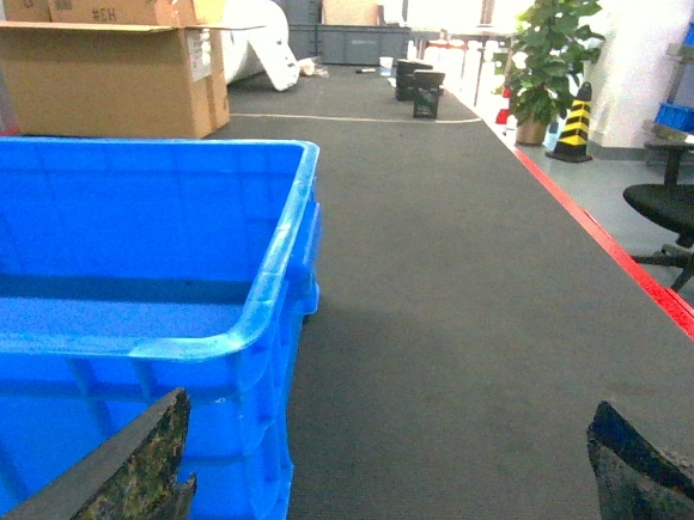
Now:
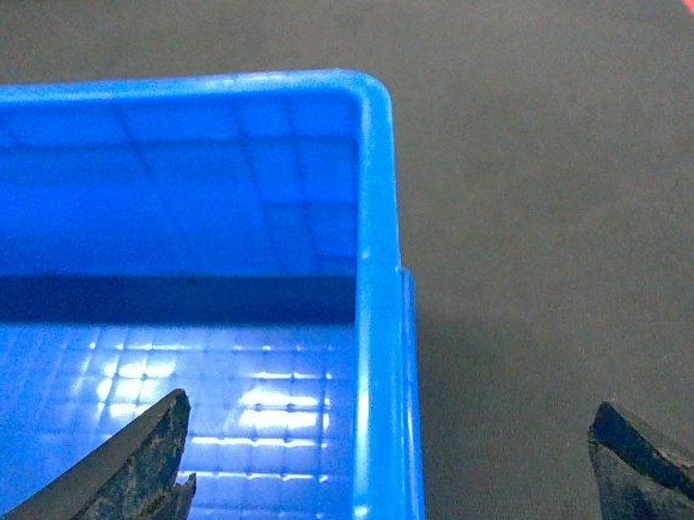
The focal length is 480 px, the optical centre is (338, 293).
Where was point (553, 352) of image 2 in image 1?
[429, 327]
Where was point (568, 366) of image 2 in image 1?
[439, 333]
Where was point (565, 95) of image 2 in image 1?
[455, 214]
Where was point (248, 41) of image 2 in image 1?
hidden
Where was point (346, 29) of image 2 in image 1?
hidden
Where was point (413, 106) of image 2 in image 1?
[350, 215]
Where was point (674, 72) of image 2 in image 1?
[527, 208]
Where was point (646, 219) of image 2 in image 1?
[499, 271]
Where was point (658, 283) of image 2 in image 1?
[503, 300]
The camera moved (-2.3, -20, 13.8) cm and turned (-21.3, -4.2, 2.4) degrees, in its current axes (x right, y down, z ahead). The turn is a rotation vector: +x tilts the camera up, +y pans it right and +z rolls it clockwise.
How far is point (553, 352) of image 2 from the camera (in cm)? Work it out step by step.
Match in image 1: (429, 327)
Lens distortion: small
Corrected for the turn = (429, 327) rotated by (21.3, 4.2, -2.4) degrees = (469, 138)
Disparity in y = 138 - 352 = -214 px
Pixels from centre = 138 - 293 = -155 px
Depth = (focal length · move down - pixels from centre · move ahead) / disparity = (480 · (-20) - (-155) · 13.8) / (-214) = (-9600 - (-2139)) / (-214) = -7461 / (-214) = 34.9 cm
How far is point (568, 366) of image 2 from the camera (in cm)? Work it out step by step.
Match in image 1: (439, 333)
Lens distortion: small
Corrected for the turn = (439, 333) rotated by (21.3, 4.2, -2.4) degrees = (480, 144)
Disparity in y = 144 - 366 = -222 px
Pixels from centre = 144 - 293 = -149 px
Depth = (focal length · move down - pixels from centre · move ahead) / disparity = (480 · (-20) - (-149) · 13.8) / (-222) = (-9600 - (-2056.2)) / (-222) = -7543.8 / (-222) = 34.0 cm
